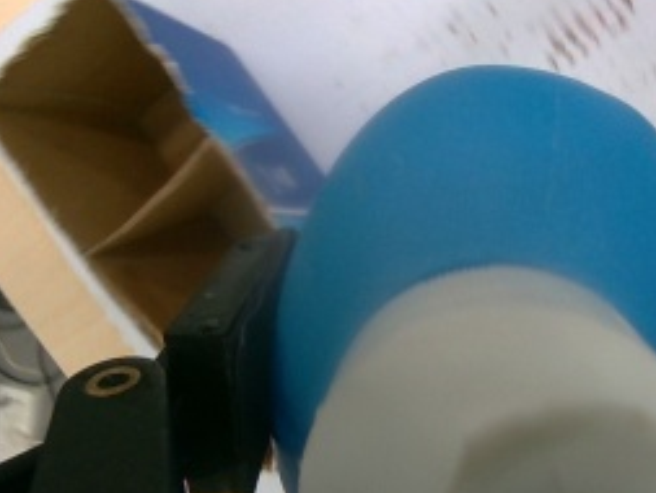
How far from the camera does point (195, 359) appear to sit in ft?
0.245

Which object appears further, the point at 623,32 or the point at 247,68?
the point at 247,68

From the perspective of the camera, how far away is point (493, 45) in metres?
0.400

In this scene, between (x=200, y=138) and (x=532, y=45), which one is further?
(x=200, y=138)

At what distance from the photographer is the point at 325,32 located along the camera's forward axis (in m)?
0.426

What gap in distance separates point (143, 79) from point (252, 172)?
0.526ft

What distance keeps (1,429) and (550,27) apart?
1.506 meters

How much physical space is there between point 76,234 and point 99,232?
2.0 centimetres

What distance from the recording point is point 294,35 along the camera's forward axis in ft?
1.418

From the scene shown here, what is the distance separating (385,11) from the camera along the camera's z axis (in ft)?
1.357

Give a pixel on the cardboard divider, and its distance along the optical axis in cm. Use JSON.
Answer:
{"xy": [151, 214], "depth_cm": 31.7}

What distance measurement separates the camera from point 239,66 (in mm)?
436

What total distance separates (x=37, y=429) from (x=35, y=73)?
1303 mm

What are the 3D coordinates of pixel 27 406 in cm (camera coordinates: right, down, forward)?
(-68.8, 36.7, 139.9)

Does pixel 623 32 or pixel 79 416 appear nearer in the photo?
pixel 79 416

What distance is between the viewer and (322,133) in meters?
0.441

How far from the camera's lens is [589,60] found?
38.7 cm

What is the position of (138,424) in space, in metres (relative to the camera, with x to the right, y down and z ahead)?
(-0.021, 0.020, 0.066)

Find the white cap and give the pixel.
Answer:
(514, 426)
